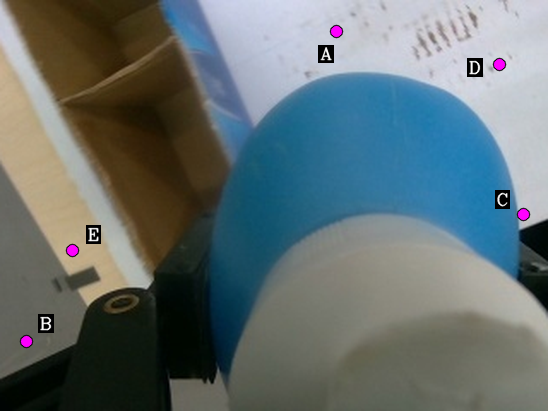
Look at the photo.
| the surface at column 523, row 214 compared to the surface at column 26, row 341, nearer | the surface at column 523, row 214 |
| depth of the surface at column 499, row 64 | 37.6 centimetres |
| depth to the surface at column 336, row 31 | 38.8 centimetres |
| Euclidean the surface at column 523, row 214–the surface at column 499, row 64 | 17.1 centimetres |
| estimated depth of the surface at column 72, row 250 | 50.1 centimetres |
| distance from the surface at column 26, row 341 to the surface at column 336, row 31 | 144.1 centimetres |
